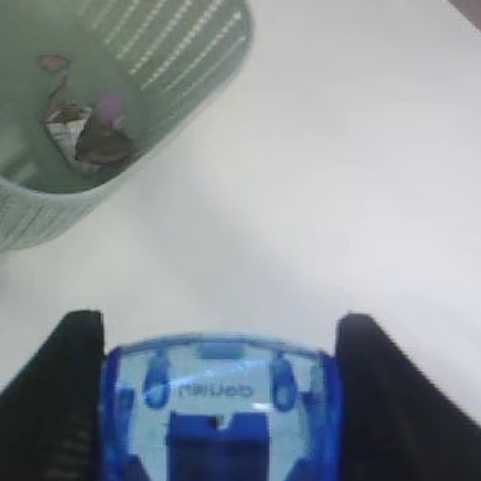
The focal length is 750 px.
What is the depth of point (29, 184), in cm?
34.2
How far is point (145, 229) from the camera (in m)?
0.36
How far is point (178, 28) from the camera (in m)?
0.36
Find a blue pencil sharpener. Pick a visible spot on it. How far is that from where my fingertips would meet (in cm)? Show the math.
Where the fingertips would meet: pixel (219, 369), depth ≈ 12.0 cm
Blue pencil sharpener: pixel (219, 425), depth ≈ 9.9 cm
Forward = object depth - fingertip depth = 9.9 - 12.0 = -2.1 cm
Right of the fingertips ≈ 0.0 cm
Down from the fingertips ≈ 0.2 cm
Distance = √(forward² + right² + down²) = √((-2.1)² + 0.0² + 0.2²) = 2.1 cm
